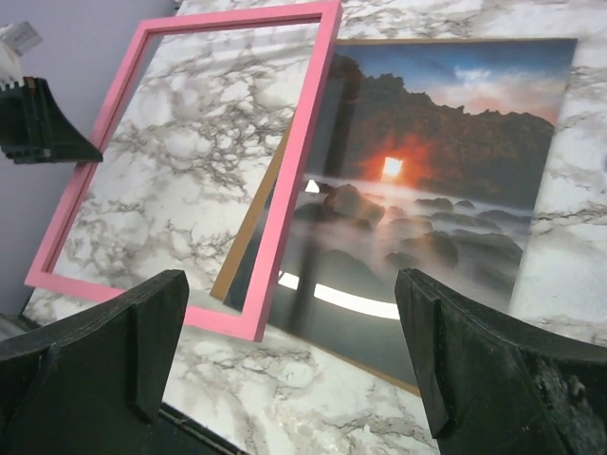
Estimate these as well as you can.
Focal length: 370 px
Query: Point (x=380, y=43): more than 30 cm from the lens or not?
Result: Yes
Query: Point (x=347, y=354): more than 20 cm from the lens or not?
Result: Yes
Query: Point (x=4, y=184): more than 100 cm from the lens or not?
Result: No
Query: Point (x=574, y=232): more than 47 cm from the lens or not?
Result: No
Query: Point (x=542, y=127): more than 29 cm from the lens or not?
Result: Yes
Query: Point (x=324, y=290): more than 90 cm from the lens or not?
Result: No
